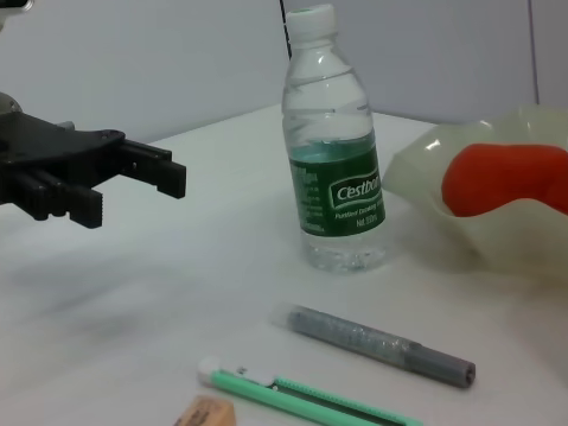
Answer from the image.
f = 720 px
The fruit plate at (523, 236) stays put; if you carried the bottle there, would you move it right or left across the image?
right
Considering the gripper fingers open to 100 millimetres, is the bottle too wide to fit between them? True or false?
false
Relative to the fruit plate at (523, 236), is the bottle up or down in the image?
up
